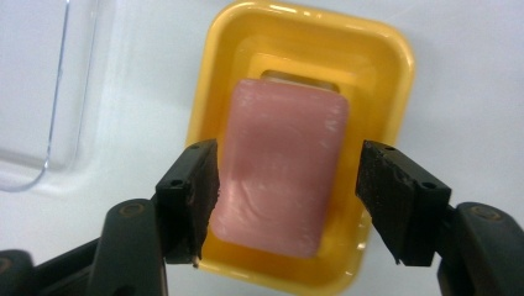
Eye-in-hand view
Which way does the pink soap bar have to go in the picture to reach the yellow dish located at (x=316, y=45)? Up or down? up
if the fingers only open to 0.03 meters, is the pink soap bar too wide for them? yes
